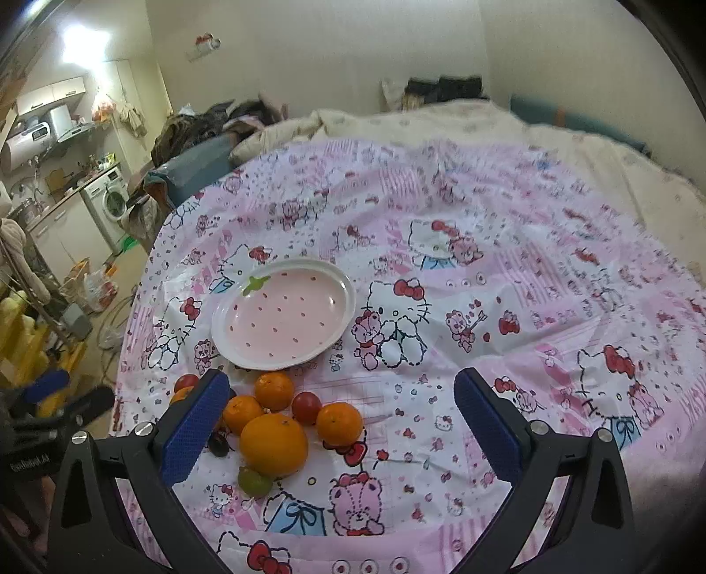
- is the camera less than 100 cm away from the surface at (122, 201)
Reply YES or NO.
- NO.
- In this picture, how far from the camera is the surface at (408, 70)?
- 118.1 cm.
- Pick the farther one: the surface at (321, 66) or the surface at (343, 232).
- The surface at (321, 66).
